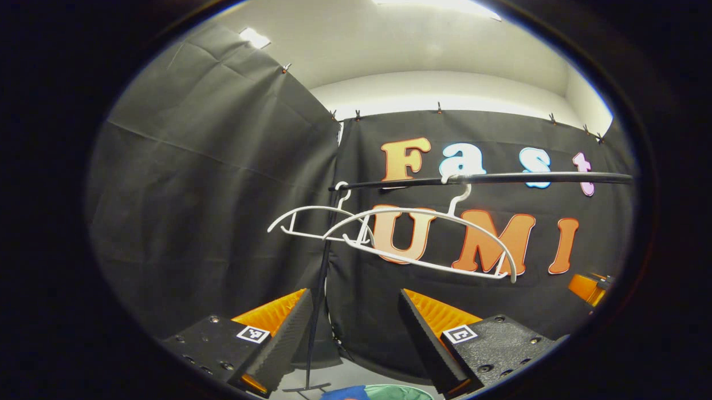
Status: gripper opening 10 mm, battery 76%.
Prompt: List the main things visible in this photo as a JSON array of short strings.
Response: ["white clothes hangers", "black horizontal rail", "colorful letters", "black fabric backdrop", "clips along the top of the backdrop", "gripper jaws with orange parts", "square black-and-white markers", "blue and green items at the bottom", "ceiling light"]

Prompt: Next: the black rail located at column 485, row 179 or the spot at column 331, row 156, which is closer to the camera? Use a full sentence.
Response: Comparing how far the black rail located at column 485, row 179 and the spot at column 331, row 156 are from the camera, the nearer is the black rail located at column 485, row 179.

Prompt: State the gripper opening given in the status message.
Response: The gripper opening is 10 mm.

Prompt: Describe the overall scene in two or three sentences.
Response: A wide-angle view shows two white hangers on a dark rail in front of black fabric with colorful letters on it. The two black and orange jaws of a gripper reach in from the bottom, each with a square marker. A pale wall and ceiling are visible above the fabric, and something blue and green lies at the bottom edge.

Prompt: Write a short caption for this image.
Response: A gripper faces white hangers on a dark rail in front of a black backdrop with colorful letters.

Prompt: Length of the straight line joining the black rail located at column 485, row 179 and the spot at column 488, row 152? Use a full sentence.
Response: The black rail located at column 485, row 179 and the spot at column 488, row 152 sit about 645 mm from each other.

